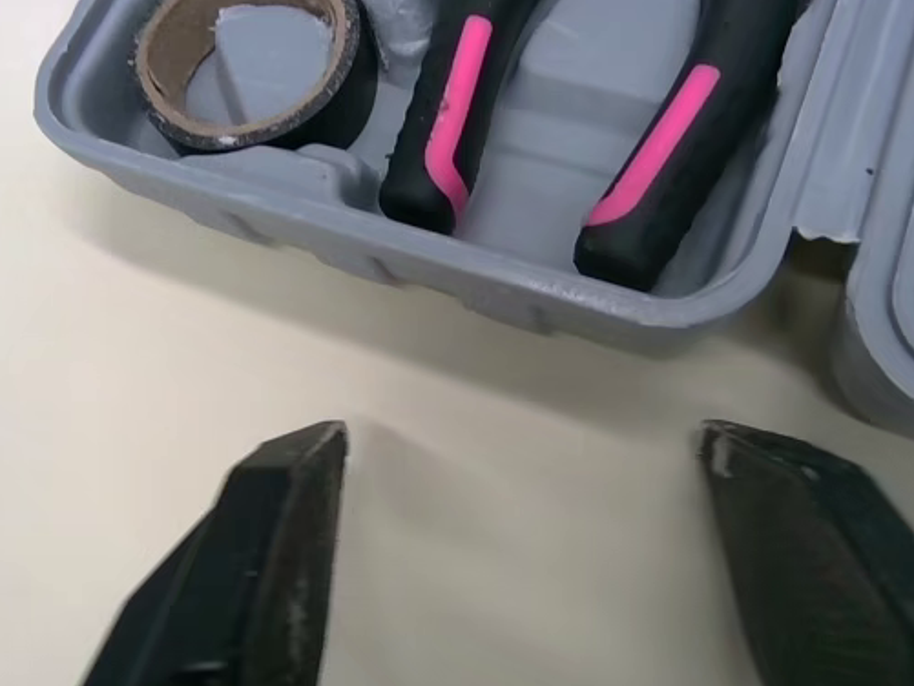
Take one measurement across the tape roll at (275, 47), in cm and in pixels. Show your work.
True size ≈ 4.1 cm
Endpoints: (135, 52), (374, 45)
Size in pixels = sqrt((374 - 135)^2 + (52 - 45)^2) = 239 px
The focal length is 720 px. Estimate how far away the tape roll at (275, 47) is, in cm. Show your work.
Depth = focal length * true size / size in pixels = 720 * 4.1 / 239 = 12.4 cm
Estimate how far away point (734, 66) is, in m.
0.10
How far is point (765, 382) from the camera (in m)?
0.10
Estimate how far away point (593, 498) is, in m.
0.10
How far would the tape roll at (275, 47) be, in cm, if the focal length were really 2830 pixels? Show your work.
Depth = focal length * true size / size in pixels = 2830 * 4.1 / 239 = 48.5 cm
